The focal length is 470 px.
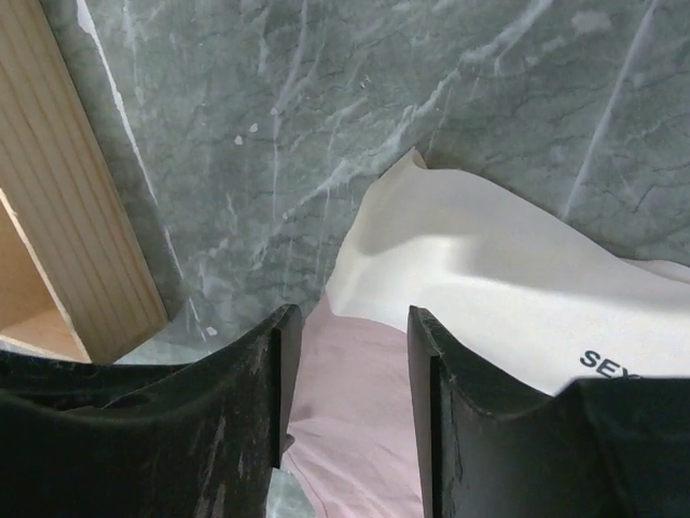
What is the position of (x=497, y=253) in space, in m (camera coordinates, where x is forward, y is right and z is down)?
(0.153, 0.051, -0.002)

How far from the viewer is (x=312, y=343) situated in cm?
22.0

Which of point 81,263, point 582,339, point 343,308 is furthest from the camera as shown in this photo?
point 81,263

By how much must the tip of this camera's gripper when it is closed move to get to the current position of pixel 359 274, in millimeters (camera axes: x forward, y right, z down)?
(31, 2, -12)

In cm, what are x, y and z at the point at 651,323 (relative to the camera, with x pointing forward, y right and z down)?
(13.6, 9.3, 2.0)

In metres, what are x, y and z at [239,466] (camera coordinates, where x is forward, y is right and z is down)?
(0.083, -0.018, 0.037)

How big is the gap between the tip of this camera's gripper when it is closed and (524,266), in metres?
0.058

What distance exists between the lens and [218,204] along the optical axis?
8.56 inches

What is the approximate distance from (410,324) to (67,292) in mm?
187

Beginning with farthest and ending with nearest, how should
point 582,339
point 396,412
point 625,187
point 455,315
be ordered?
point 396,412
point 455,315
point 582,339
point 625,187

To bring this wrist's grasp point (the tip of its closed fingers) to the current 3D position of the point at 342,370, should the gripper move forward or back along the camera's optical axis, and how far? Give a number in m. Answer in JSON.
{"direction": "forward", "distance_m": 0.075}

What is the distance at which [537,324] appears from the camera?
0.157 metres

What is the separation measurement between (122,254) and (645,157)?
0.246 meters

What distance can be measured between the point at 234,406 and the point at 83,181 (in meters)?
0.204

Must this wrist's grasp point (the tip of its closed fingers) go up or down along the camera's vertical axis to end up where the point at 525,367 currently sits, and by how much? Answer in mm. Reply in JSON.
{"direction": "down", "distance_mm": 22}

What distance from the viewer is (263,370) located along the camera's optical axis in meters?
0.101

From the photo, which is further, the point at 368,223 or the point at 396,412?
the point at 396,412

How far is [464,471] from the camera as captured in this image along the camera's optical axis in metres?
0.060

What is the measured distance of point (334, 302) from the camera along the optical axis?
0.196 m

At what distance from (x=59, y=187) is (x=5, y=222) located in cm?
11.1

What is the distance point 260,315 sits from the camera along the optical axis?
239 millimetres

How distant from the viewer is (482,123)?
137 millimetres

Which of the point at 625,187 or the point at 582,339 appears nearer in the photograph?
the point at 625,187

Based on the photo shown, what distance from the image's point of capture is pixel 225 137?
19.6 cm

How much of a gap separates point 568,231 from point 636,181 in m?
0.023

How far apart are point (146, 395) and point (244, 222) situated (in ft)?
0.455
